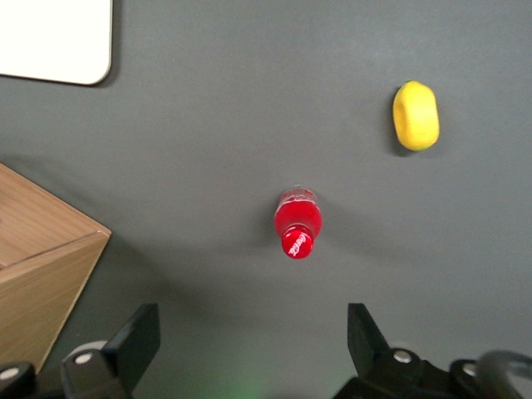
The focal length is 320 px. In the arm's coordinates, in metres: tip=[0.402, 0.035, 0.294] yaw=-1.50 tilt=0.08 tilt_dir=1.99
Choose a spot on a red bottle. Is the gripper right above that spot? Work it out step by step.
Red bottle: at (298, 215)
Where the gripper would land: (274, 225)
Error right in the image ≈ 0.024 m
Error up in the image ≈ 0.012 m
Image right, in the arm's axes = (cos(yaw), sin(yaw)) = (cos(-1.50), sin(-1.50)) = (0.071, -0.997)
Image up, in the arm's axes = (-sin(yaw), cos(yaw)) = (0.997, 0.071)
Move = error right × image right + error up × image up = 0.024 × (0.071, -0.997) + 0.012 × (0.997, 0.071) = (0.014, -0.023) m
Target = tip + move = (0.402, 0.035) + (0.014, -0.023) = (0.416, 0.012) m
Distance to move = √(0.014² + (-0.023)²) = 0.027 m
Lined up (within 0.02 m)? 0.027 ≥ 0.02, so no
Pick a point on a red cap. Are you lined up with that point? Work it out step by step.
Red cap: at (296, 240)
Where the gripper would land: (274, 225)
Error right in the image ≈ 0.023 m
Error up in the image ≈ 0.001 m
Image right, in the arm's axes = (cos(yaw), sin(yaw)) = (cos(-1.50), sin(-1.50)) = (0.071, -0.997)
Image up, in the arm's axes = (-sin(yaw), cos(yaw)) = (0.997, 0.071)
Move = error right × image right + error up × image up = 0.023 × (0.071, -0.997) + 0.001 × (0.997, 0.071) = (0.003, -0.023) m
Target = tip + move = (0.402, 0.035) + (0.003, -0.023) = (0.405, 0.012) m
Distance to move = √(0.003² + (-0.023)²) = 0.023 m
Lined up (within 0.02 m)? 0.023 ≥ 0.02, so no
